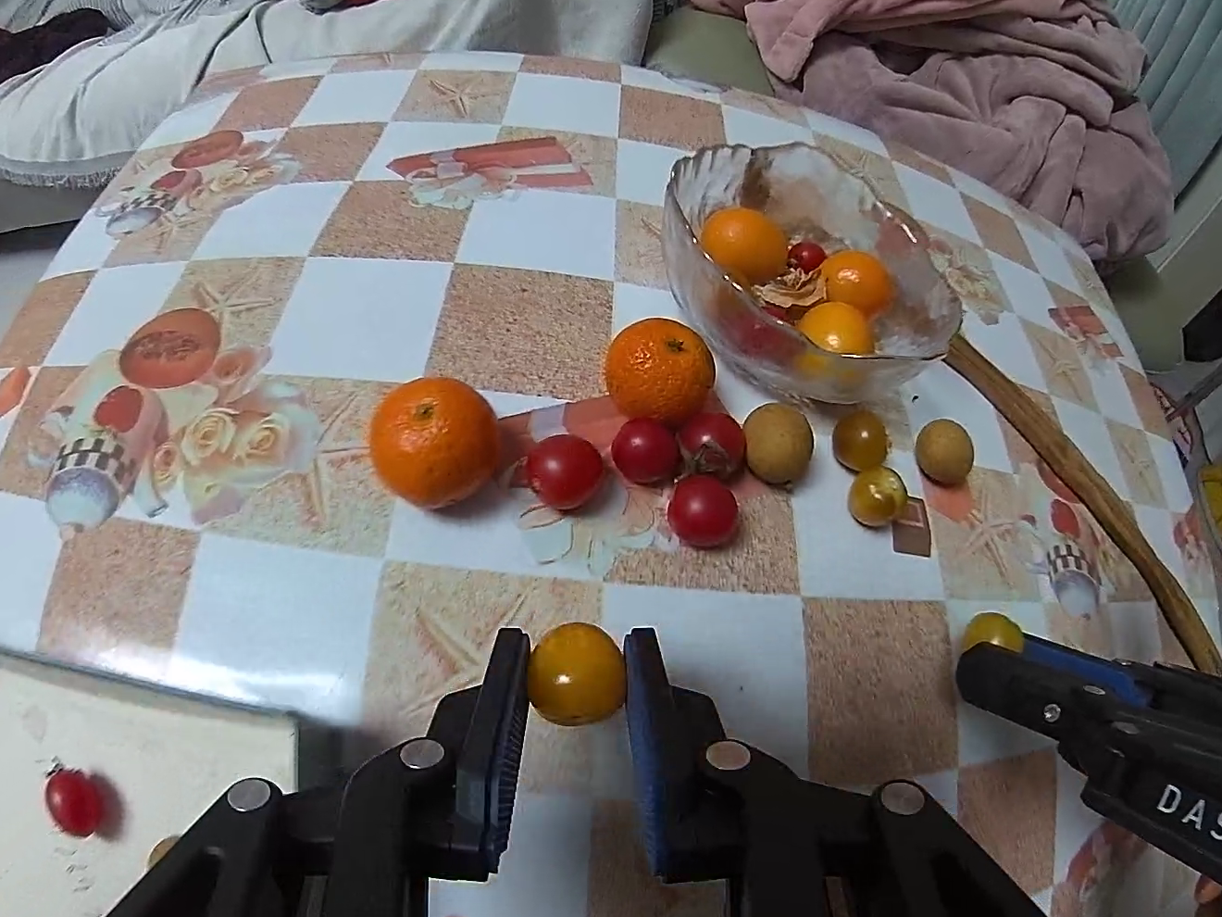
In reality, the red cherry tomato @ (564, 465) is 2.2 cm wide.
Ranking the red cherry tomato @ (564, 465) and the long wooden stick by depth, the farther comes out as the long wooden stick.
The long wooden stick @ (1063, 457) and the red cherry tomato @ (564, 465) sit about 25.7 cm from each other.
